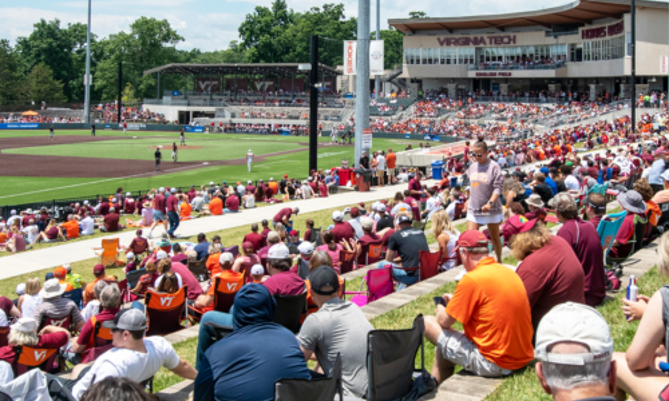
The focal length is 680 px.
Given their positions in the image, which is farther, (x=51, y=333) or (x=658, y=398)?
(x=51, y=333)

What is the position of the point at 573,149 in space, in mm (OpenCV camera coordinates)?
(13475, -2908, 37699)

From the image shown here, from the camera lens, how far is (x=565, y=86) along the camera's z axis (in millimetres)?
75352

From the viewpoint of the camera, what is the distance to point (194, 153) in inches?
2067

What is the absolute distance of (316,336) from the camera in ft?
16.8

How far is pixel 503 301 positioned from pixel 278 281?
3043mm

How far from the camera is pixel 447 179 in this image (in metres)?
23.5

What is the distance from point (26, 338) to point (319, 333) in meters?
3.83

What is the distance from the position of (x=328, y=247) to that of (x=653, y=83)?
58612 millimetres

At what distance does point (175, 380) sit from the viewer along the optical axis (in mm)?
7433

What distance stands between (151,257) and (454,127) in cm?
5725

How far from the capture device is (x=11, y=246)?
811 inches

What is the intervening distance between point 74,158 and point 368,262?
135 ft

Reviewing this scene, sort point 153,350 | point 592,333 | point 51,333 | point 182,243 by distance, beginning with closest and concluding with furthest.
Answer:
point 592,333
point 153,350
point 51,333
point 182,243

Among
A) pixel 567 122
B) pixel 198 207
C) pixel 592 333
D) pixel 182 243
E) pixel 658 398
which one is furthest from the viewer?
pixel 567 122

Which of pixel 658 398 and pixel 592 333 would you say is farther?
pixel 658 398

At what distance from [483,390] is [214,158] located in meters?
44.5

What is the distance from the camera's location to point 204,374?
4.53m

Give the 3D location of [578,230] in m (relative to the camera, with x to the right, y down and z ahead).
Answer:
(2.51, 0.31, 6.86)

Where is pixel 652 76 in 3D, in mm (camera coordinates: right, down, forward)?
(29360, -11442, 61510)

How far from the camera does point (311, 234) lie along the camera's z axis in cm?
1443

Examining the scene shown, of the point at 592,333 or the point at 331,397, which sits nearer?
the point at 592,333

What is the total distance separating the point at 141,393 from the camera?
9.71 feet
